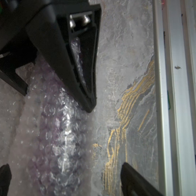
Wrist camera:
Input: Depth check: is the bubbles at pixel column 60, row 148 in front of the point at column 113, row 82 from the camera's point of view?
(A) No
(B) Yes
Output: B
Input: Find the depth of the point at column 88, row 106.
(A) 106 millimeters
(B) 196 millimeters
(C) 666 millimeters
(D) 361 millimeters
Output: A
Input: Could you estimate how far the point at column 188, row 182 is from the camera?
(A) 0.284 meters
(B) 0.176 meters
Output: B
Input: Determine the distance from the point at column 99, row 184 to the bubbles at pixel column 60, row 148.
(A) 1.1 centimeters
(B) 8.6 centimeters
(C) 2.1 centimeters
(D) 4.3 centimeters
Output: B
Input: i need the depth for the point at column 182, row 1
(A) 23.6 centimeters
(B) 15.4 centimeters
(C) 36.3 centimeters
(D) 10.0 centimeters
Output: A
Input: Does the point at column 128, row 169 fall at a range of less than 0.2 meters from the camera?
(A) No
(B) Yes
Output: B
